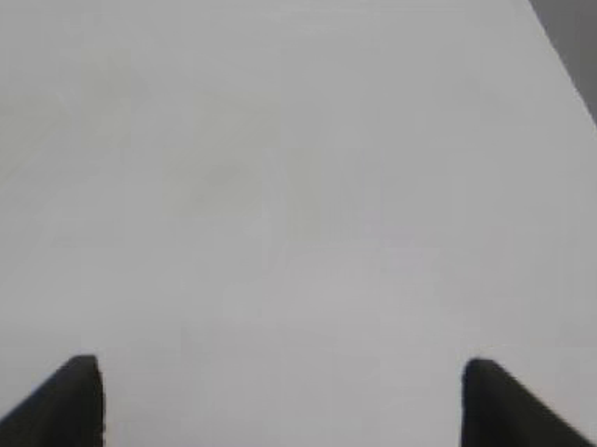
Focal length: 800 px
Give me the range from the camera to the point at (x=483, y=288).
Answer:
42.3 centimeters
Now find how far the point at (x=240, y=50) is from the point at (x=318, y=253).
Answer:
19.4 centimeters
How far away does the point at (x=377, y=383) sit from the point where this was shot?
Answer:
37.7 centimeters
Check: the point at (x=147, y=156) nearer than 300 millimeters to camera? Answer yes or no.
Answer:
no
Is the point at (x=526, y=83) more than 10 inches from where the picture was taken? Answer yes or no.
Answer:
yes
